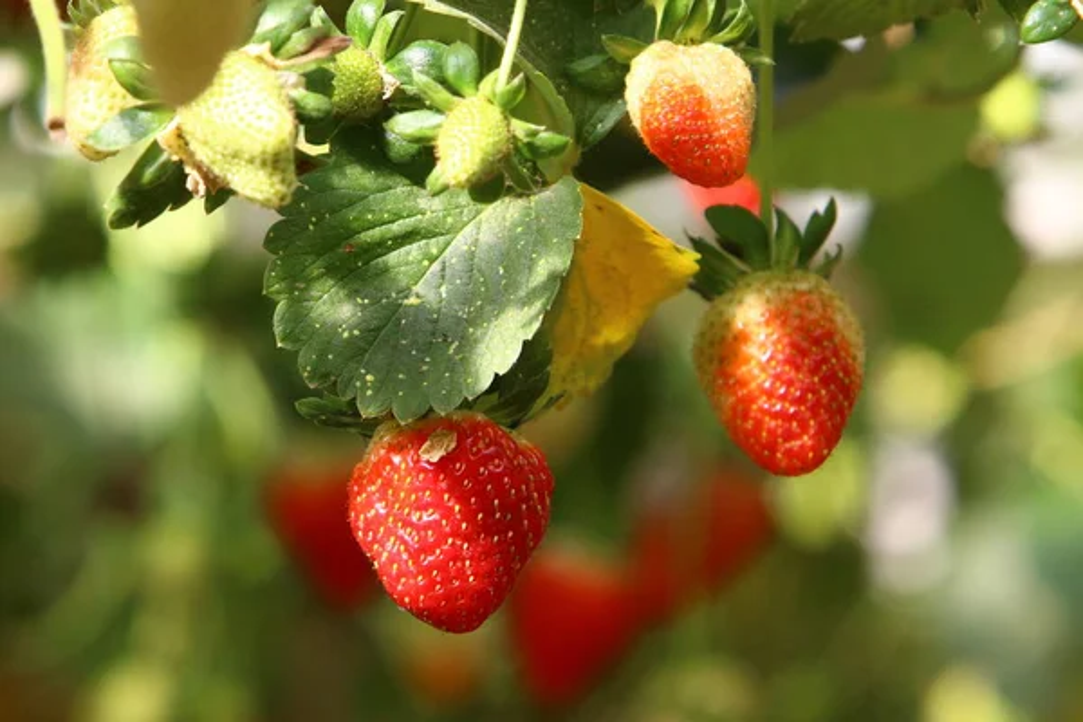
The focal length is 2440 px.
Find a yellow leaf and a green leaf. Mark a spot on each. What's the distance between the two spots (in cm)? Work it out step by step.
Yellow leaf: at (609, 293), depth: about 44.6 cm
Green leaf: at (410, 280), depth: about 41.7 cm
Offset in the image plane: about 3.5 cm
Depth offset = 44.6 - 41.7 = 2.9 cm
Total distance = sqrt(offset in the image plane^2 + depth offset^2) = sqrt(3.5^2 + 2.9^2) = 4.5 cm
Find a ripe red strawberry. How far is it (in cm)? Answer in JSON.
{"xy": [450, 515], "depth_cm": 43.1}
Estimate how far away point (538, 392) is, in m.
0.433
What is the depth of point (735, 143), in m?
0.413
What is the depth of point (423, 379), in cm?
41.2
